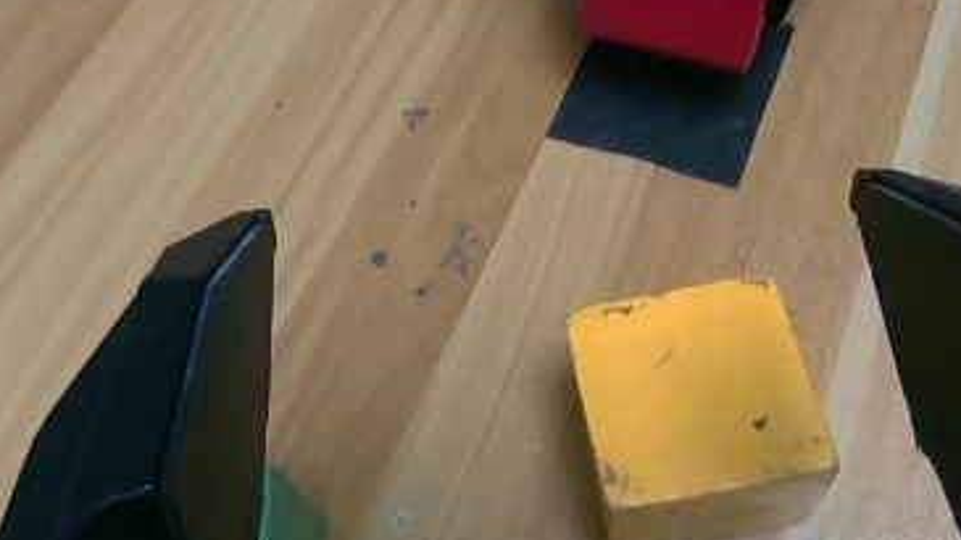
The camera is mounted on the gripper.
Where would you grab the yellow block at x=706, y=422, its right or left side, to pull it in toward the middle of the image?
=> Left
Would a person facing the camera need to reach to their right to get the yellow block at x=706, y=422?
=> No
